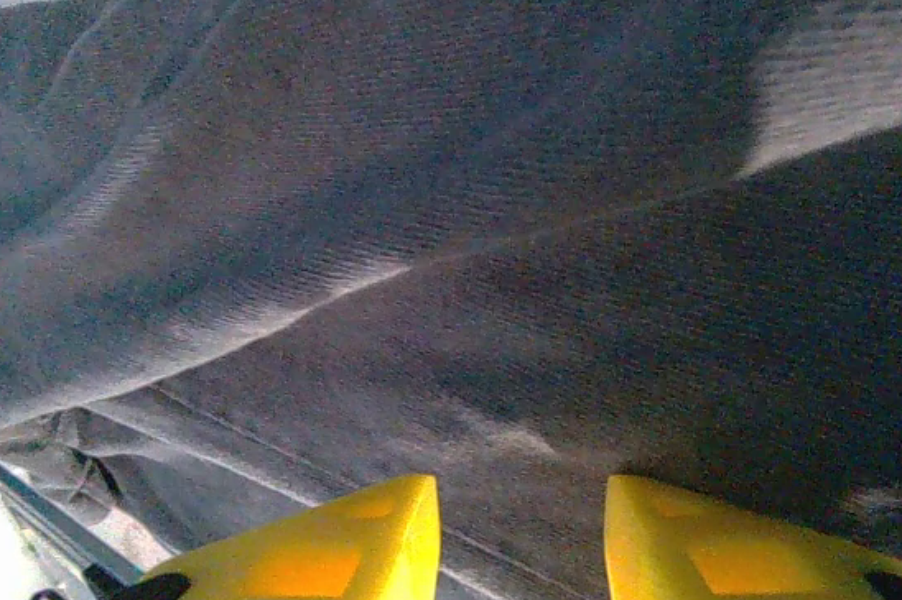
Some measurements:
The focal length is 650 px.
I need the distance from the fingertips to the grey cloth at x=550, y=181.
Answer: 4.9 centimeters
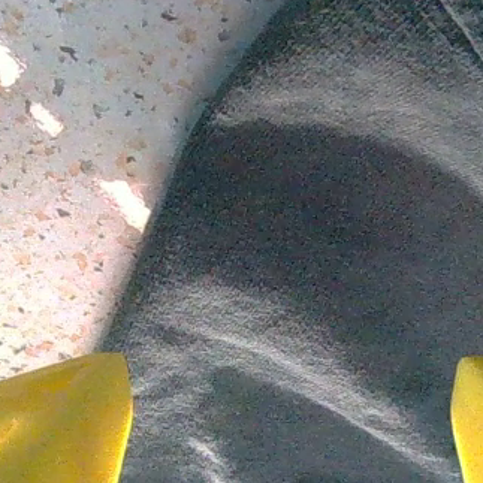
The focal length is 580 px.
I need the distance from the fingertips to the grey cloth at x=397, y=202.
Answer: 4.9 centimeters
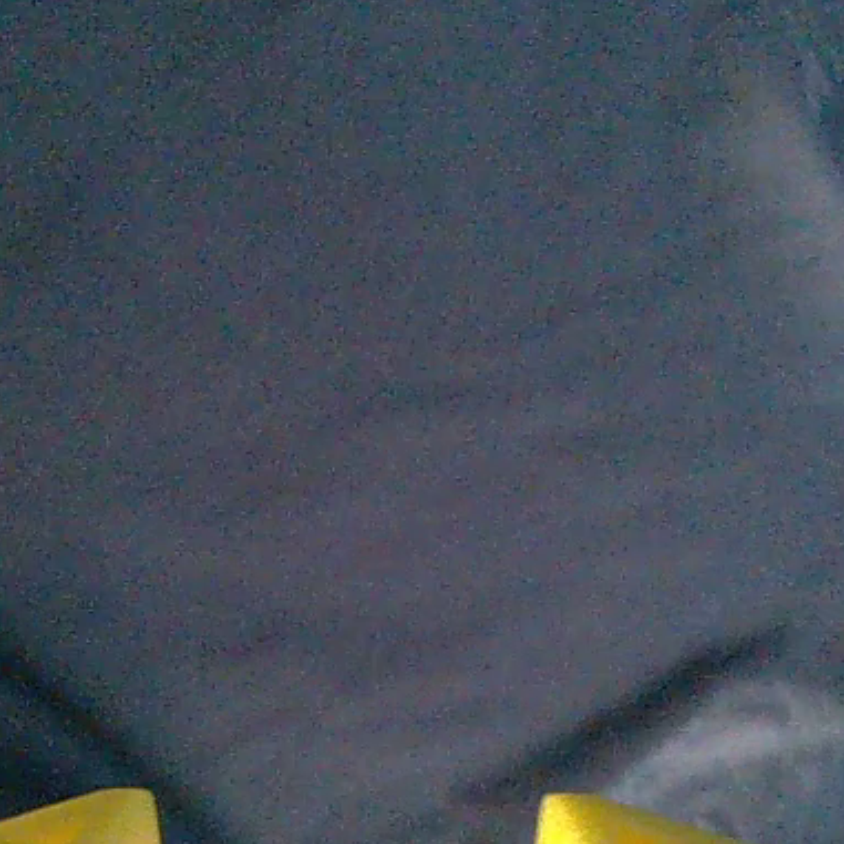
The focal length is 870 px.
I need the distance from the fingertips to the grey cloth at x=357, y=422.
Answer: 13.8 centimeters
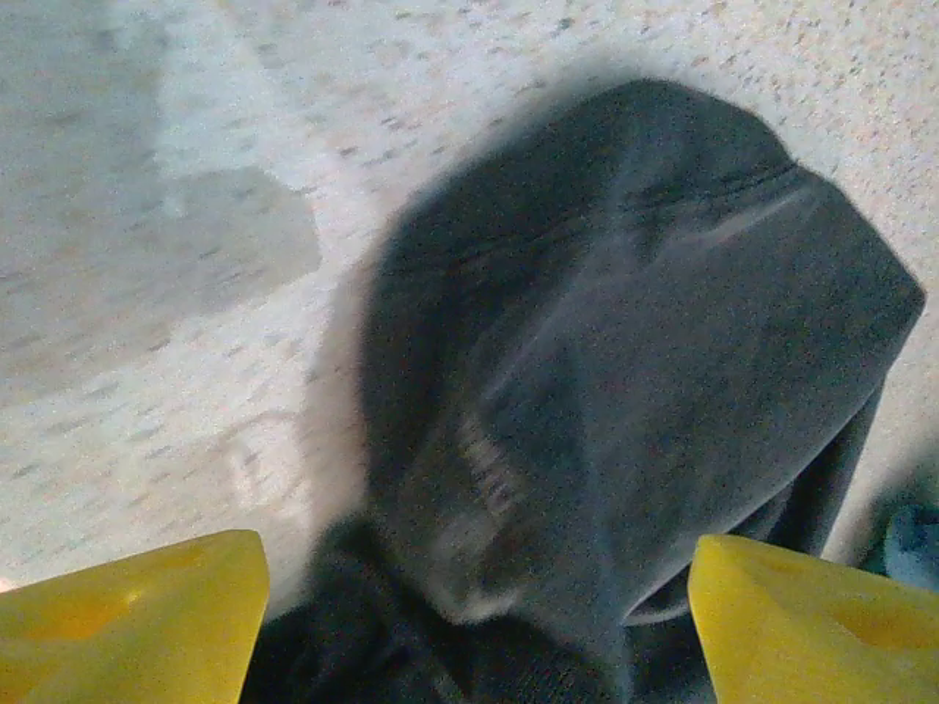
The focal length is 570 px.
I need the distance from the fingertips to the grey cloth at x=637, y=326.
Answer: 10.2 centimeters
